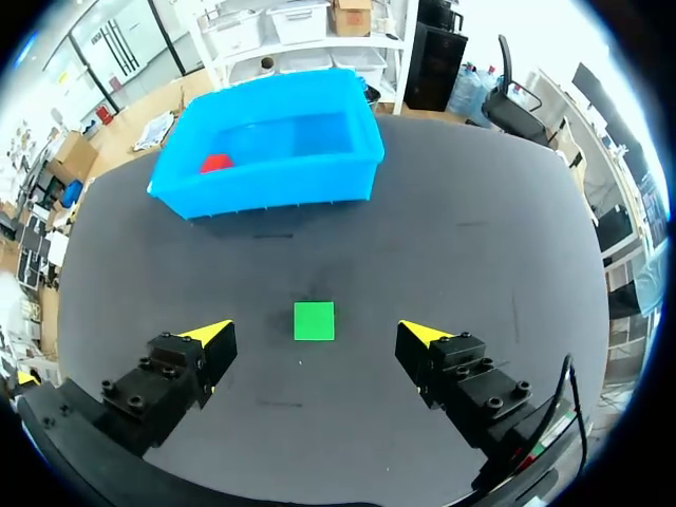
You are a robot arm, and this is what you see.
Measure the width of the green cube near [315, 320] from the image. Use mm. About 31 mm across.
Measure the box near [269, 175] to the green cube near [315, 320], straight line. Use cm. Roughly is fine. roughly 12 cm
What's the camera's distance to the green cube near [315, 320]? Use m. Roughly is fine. 0.16 m.
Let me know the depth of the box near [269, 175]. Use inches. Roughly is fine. The depth is 7 in.
